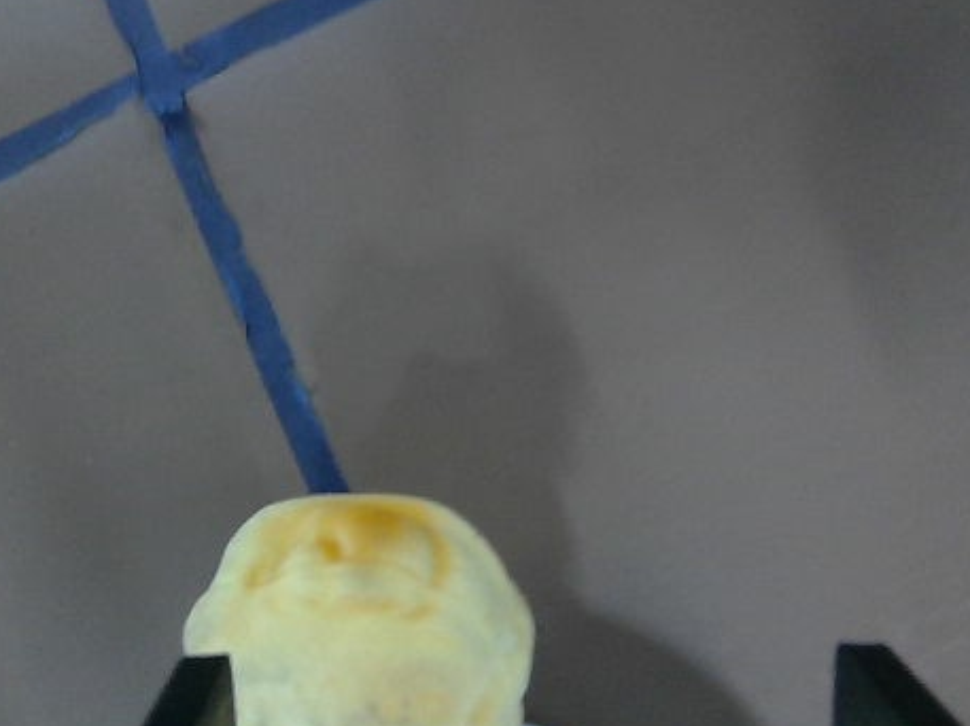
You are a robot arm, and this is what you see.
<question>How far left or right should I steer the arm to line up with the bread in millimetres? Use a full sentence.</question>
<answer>The left/right displacement of the bread relative to the tool tip is 28 millimetres to the left.</answer>
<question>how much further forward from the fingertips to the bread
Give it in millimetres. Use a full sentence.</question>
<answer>The fingertips would draw even with the bread after a forward move of 33 millimetres.</answer>
